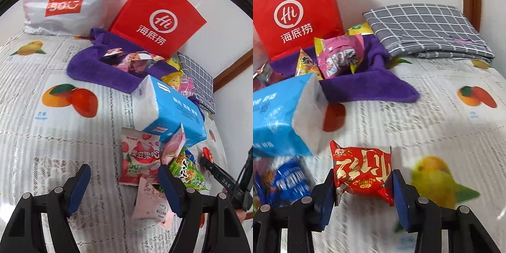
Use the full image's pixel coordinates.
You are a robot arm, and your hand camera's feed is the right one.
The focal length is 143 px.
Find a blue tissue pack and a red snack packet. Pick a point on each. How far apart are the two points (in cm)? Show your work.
Blue tissue pack: pixel (269, 117), depth: about 11.7 cm
Red snack packet: pixel (362, 166), depth: about 10.3 cm
Gap in the image plane: about 10.1 cm
Depth gap = 11.7 - 10.3 = 1.4 cm
Total distance = sqrt(gap in the image plane^2 + depth gap^2) = sqrt(10.1^2 + 1.4^2) = 10.2 cm
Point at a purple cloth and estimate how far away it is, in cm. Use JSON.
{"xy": [369, 87], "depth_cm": 17.7}
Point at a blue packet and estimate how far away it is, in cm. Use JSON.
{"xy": [288, 183], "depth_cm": 11.8}
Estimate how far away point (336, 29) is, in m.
0.28
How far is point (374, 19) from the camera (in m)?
0.28
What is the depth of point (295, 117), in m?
0.12
